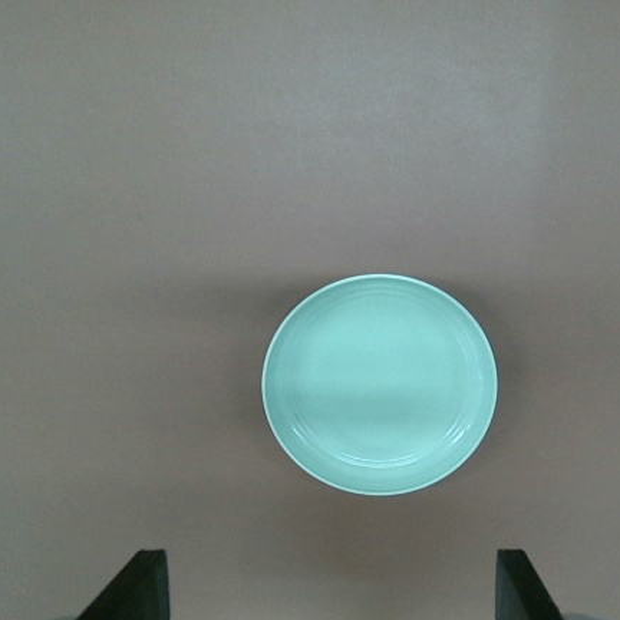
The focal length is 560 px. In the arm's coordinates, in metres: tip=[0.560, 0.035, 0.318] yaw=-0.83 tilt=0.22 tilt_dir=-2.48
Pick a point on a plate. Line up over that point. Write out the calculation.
Plate: pixel (382, 383)
Spot straight below the gripper: (362, 307)
Gap right in the picture ~ 0.016 m
Gap up in the picture ~ -0.069 m
Picture right, in the arm's axes = (cos(yaw), sin(yaw)) = (cos(-0.83), sin(-0.83)) = (0.675, -0.738)
Picture up, in the arm's axes = (-sin(yaw), cos(yaw)) = (0.738, 0.675)
Move = gap right * picture right + gap up * picture up = 0.016 * (0.675, -0.738) + (-0.069) * (0.738, 0.675) = (-0.040, -0.058) m
New position = tip + move = (0.560, 0.035) + (-0.040, -0.058) = (0.520, -0.023) m
Length of the move = sqrt((-0.040)**2 + (-0.058)**2) = 0.070 m
Already lined up (within 0.02 m)? 0.070 >= 0.02, so no
